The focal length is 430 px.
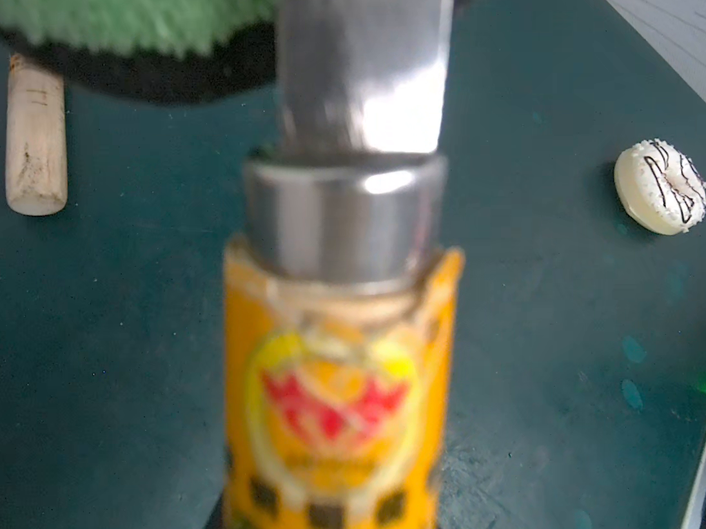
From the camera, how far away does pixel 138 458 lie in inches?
7.06

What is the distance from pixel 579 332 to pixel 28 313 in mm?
304

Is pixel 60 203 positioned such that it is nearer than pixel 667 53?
Yes

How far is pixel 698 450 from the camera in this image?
0.30 metres

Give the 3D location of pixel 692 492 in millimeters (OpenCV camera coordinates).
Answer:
(202, 127, 291)

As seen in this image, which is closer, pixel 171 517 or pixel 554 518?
pixel 171 517

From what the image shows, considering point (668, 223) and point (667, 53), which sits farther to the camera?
point (667, 53)

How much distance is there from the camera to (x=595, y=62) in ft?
1.29

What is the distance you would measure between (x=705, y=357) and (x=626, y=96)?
0.21 m

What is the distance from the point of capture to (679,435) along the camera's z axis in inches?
11.81

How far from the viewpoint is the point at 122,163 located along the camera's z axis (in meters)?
0.21

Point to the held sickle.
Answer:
(342,220)

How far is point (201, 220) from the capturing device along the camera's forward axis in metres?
0.21

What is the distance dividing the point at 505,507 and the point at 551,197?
0.626ft

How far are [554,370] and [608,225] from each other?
4.87 inches

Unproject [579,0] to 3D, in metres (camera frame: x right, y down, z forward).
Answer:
(0.218, -0.241, 0.418)

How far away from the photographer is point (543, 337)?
28.1 centimetres

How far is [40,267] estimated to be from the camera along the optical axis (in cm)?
18.1
